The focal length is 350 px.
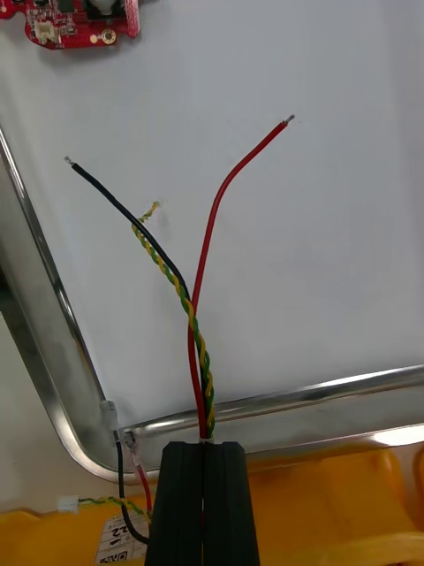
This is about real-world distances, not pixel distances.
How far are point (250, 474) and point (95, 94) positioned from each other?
0.243m

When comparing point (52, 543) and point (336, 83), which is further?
point (52, 543)

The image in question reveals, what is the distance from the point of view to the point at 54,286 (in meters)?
0.195

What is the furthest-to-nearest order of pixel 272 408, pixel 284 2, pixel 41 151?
pixel 272 408, pixel 41 151, pixel 284 2

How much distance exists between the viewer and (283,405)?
0.665 feet

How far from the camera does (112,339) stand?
0.205 meters

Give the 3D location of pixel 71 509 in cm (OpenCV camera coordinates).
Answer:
(-9.6, 16.3, 24.8)

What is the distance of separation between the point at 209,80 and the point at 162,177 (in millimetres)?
50

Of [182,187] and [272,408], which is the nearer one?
[182,187]

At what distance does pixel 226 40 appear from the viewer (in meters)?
0.158

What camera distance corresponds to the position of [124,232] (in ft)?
0.613

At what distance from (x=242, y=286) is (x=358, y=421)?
0.308ft

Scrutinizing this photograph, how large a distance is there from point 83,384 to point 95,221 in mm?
95

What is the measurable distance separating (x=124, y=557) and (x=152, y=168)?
0.211 m

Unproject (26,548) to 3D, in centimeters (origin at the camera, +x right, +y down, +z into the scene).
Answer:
(-11.5, 17.1, 22.2)

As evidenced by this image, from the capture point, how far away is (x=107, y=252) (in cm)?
19.1

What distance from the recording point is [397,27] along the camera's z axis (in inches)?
5.98

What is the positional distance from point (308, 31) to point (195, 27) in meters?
0.051

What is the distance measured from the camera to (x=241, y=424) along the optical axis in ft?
0.666

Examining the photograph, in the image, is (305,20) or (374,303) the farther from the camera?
(374,303)

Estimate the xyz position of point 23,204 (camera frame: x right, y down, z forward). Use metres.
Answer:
(-0.096, -0.041, 0.184)

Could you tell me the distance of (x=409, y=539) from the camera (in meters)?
0.149

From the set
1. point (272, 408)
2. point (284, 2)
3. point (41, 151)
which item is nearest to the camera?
point (284, 2)
